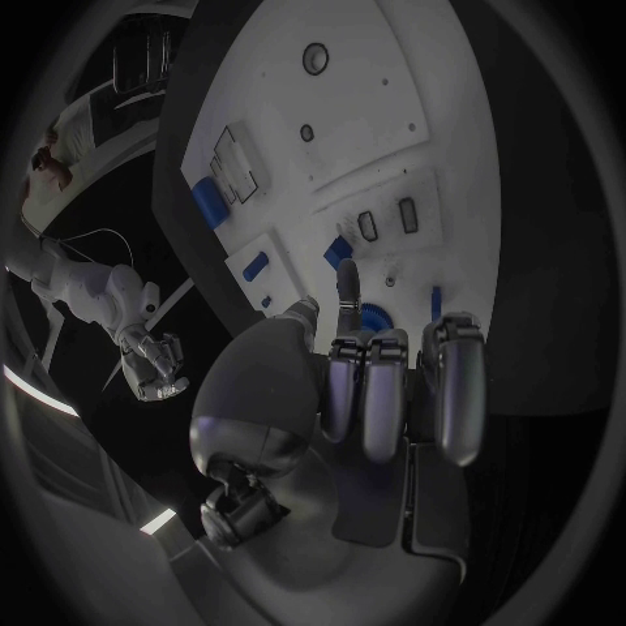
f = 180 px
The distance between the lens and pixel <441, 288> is 15.0 cm.
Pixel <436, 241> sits 12.1 cm from the camera.
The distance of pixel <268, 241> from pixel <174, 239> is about 46.1 cm.
